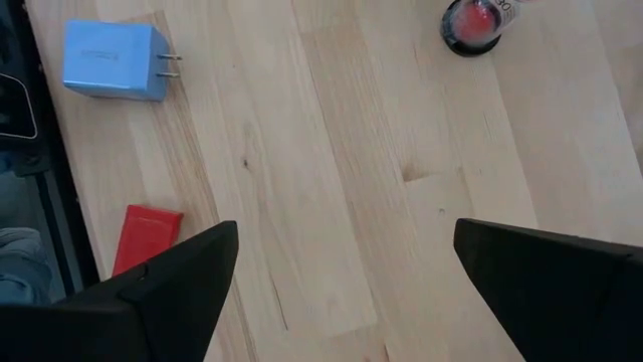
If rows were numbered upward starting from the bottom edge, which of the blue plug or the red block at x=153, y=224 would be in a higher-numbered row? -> The blue plug
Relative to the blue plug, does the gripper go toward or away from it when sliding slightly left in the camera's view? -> Toward
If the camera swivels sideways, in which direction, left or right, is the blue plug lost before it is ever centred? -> Right
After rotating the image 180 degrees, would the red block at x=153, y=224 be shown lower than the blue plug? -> No
